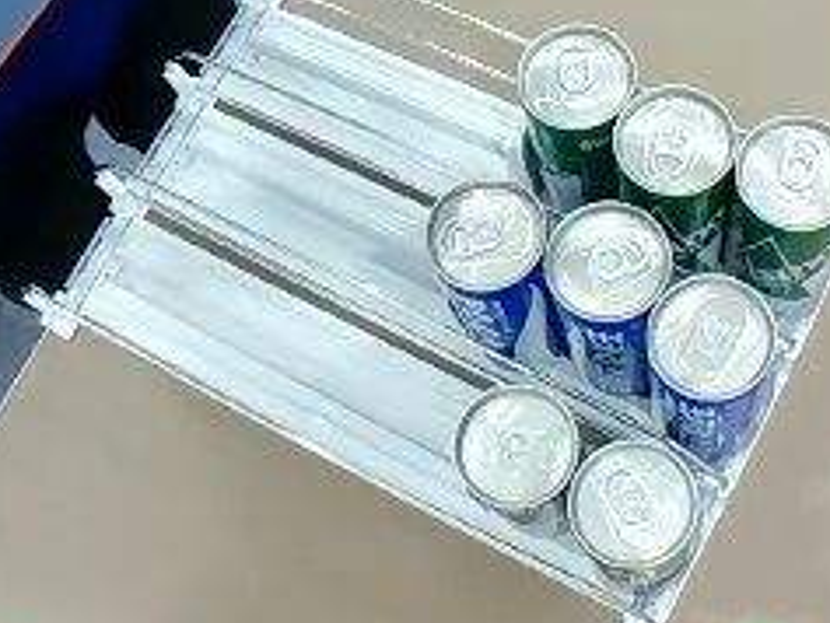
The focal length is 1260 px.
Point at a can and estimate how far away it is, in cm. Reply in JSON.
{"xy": [604, 253], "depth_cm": 50.5}
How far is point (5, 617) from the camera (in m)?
0.658
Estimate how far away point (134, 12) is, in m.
0.913
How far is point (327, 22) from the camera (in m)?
0.737
